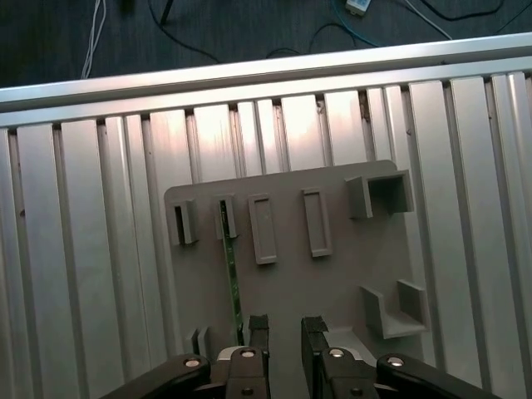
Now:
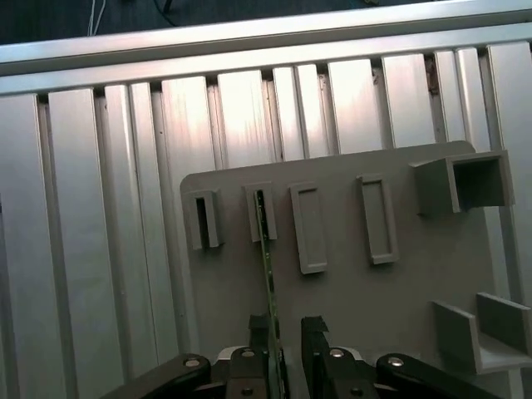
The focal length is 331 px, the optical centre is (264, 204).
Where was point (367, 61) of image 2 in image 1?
[312, 96]
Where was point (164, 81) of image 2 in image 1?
[151, 113]
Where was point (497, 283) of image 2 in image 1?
[414, 271]
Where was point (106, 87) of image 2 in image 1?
[106, 118]
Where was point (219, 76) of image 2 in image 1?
[195, 109]
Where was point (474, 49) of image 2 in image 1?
[398, 86]
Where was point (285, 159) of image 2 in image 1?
[247, 174]
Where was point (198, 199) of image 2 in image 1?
[176, 207]
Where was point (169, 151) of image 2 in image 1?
[155, 168]
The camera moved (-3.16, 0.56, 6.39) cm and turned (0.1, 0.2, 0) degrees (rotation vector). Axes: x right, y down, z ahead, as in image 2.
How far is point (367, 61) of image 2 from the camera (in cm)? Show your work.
Same point in image 1: (312, 96)
Lens distortion: small
Corrected for the turn = (312, 96) rotated by (-0.1, -0.2, 0) degrees = (311, 97)
Disparity in x = 311 - 367 = -56 px
Pixels from centre = 311 - 264 = 47 px
Depth = (focal length * move right - pixels from centre * move ahead) / disparity = (331 * (-3.16) - 47 * 6.39) / (-56) = (-1045.96 - 300.33) / (-56) = -1346.29 / (-56) = 24.0 cm
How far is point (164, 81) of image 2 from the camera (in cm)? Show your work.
Same point in image 1: (151, 113)
Lens distortion: small
Corrected for the turn = (151, 113) rotated by (-0.1, -0.2, 0) degrees = (150, 114)
Disparity in y = 114 - 81 = 33 px
Pixels from centre = 114 - 204 = -90 px
Depth = (focal length * move down - pixels from centre * move ahead) / disparity = (331 * 0.56 - (-90) * 6.39) / 33 = (185.36 - (-575.1)) / 33 = 760.46 / 33 = 23.0 cm
